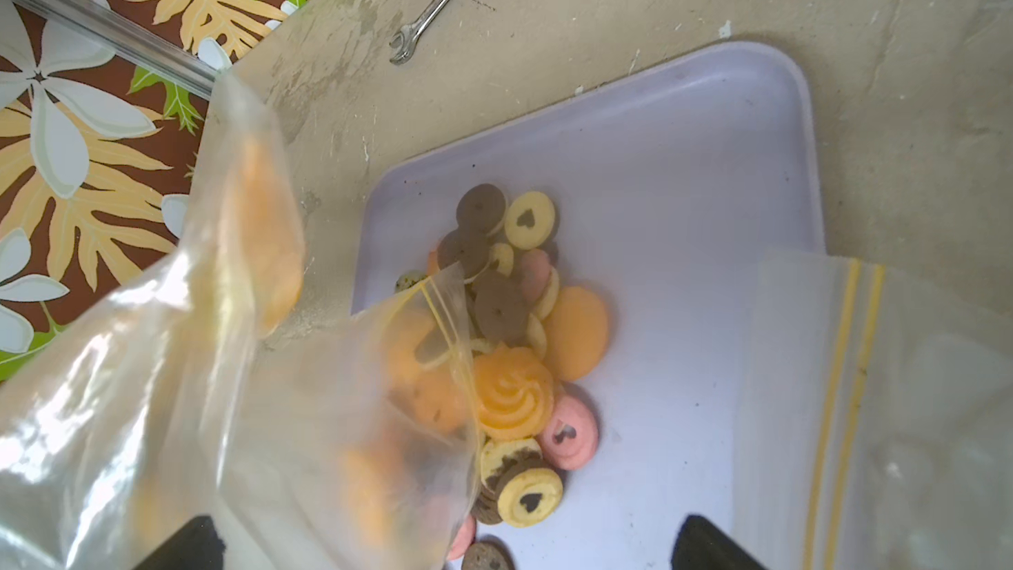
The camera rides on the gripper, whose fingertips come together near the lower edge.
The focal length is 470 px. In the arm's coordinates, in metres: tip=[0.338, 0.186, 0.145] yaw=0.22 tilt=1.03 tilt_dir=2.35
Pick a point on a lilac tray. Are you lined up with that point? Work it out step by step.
Lilac tray: pixel (670, 161)
Where the gripper would land, going straight down: (665, 505)
Offset right in the image ≈ 0.024 m
Offset up in the image ≈ 0.137 m
Image right, in the arm's axes = (cos(yaw), sin(yaw)) = (cos(0.22), sin(0.22)) = (0.976, 0.218)
Image up, in the arm's axes = (-sin(yaw), cos(yaw)) = (-0.218, 0.976)
Move = offset right × image right + offset up × image up = 0.024 × (0.976, 0.218) + 0.137 × (-0.218, 0.976) = (-0.006, 0.139) m
New position = tip + move = (0.338, 0.186) + (-0.006, 0.139) = (0.332, 0.325) m
Distance to move = √((-0.006)² + 0.139²) = 0.139 m
Lined up (within 0.02 m)? 0.139 ≥ 0.02, so no
